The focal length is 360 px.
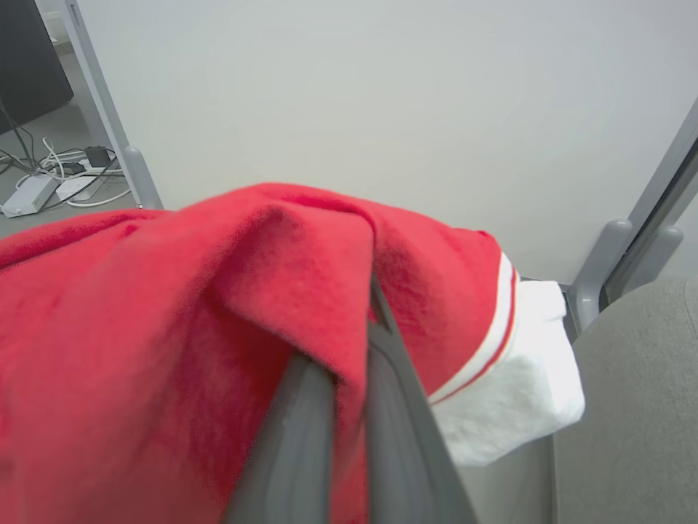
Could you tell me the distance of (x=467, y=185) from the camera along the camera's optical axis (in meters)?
0.596

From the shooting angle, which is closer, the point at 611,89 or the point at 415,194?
the point at 611,89

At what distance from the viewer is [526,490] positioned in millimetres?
486

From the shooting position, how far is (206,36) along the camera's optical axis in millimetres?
558

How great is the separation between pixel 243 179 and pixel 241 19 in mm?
286

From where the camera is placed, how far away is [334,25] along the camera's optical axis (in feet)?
1.630

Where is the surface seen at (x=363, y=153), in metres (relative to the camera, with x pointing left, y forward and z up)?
(-0.024, 0.612, 0.188)

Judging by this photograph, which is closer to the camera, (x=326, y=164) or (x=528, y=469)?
(x=528, y=469)

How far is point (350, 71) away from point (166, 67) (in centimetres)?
33.5

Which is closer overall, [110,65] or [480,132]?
[480,132]

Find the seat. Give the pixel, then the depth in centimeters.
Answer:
(696, 407), 24.6 centimeters

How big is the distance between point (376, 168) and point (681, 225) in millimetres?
498

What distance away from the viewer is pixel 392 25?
1.564ft

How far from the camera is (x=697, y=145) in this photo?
46.1 centimetres

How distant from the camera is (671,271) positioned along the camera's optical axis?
0.589m

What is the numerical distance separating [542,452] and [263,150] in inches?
27.00

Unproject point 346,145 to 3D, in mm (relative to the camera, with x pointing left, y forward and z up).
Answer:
(5, 612, 200)

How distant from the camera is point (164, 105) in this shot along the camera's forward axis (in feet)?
2.180
